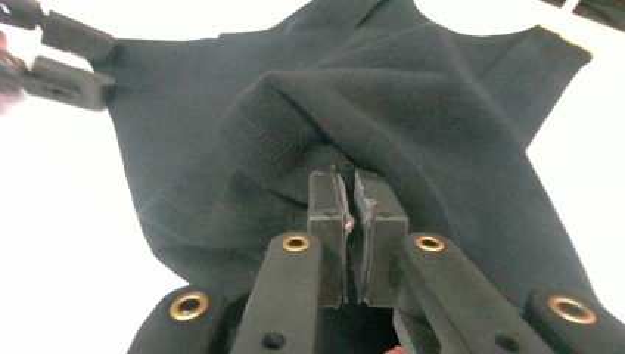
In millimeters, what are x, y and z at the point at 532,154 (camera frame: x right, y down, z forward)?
(136, -14, 196)

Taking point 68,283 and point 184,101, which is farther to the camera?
point 184,101

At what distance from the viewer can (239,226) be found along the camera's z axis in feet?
0.529

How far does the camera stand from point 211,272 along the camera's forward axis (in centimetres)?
14.5

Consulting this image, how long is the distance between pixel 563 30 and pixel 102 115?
366 millimetres

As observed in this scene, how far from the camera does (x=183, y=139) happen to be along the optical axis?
19.6 centimetres

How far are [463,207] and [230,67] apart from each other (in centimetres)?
18.1

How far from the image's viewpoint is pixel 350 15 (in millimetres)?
265

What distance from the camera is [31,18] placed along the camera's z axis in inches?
8.08

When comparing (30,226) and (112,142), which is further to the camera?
(112,142)

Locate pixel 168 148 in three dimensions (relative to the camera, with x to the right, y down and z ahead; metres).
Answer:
(-0.086, -0.017, 0.192)

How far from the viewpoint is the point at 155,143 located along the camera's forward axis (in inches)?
7.62

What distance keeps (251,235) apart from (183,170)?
58 mm

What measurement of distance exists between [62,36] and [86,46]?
0.013m

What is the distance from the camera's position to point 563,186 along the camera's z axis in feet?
0.602

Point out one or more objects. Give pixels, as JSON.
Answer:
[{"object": "fabric", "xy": [442, 103]}]

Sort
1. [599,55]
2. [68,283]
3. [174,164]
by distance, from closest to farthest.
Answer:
[68,283], [174,164], [599,55]

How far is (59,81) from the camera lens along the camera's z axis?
0.194 metres
